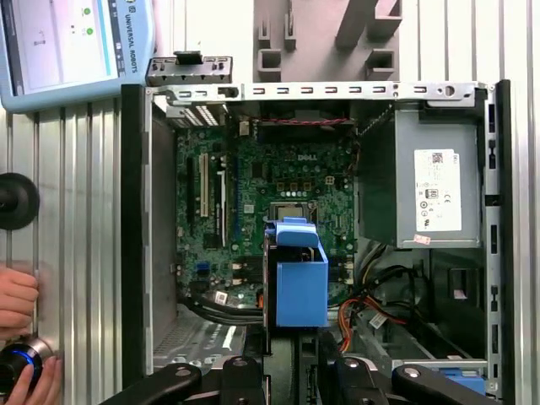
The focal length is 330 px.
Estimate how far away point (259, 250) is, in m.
0.457
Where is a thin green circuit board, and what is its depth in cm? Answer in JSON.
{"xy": [240, 183], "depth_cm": 46.0}
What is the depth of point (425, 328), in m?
0.407
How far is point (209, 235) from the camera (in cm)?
45.8
